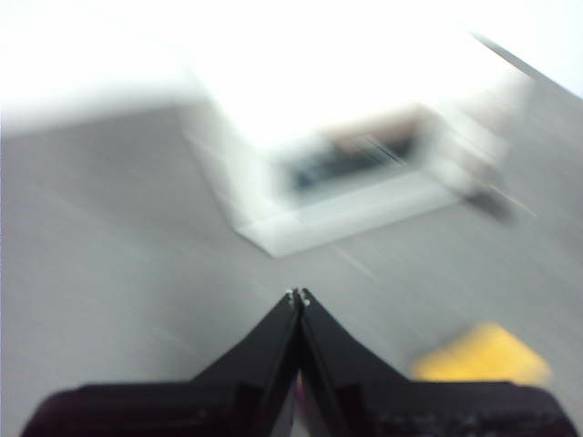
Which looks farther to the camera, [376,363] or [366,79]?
[366,79]

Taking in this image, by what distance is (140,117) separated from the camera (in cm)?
73.3

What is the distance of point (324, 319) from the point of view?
106 mm

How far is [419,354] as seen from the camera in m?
0.475

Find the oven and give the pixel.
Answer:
(355, 164)

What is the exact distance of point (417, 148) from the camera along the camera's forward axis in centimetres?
55.5

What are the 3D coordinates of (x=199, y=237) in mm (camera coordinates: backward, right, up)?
(-568, -135, -25)

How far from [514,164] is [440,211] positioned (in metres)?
0.199

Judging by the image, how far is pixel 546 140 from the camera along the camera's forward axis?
0.770 metres

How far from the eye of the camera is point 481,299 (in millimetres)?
528

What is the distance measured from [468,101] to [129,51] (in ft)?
1.881

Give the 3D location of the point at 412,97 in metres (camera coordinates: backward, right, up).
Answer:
(-0.479, 0.132, 0.140)

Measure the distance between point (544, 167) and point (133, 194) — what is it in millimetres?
677

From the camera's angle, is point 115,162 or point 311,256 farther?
point 115,162

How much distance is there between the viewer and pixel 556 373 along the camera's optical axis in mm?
469

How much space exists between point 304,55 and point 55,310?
0.415 metres

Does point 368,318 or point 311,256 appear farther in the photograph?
point 311,256

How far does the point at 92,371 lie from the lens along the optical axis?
437 millimetres
